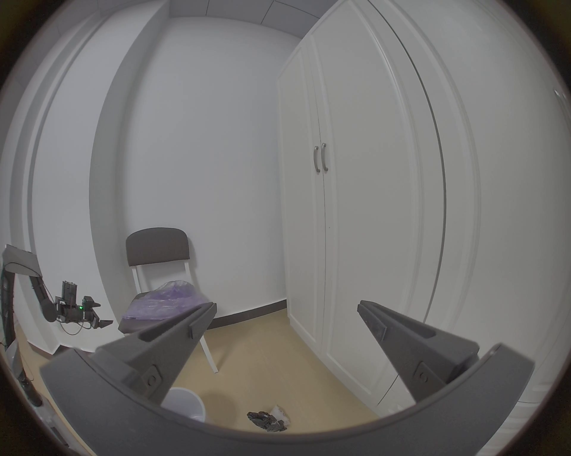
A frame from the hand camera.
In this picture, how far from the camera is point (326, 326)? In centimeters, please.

63.4

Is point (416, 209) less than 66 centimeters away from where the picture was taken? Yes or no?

yes

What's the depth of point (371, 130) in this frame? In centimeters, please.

35.1

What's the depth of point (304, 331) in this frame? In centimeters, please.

82.6

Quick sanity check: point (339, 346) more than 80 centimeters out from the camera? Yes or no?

no

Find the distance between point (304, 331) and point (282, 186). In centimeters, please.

88.4

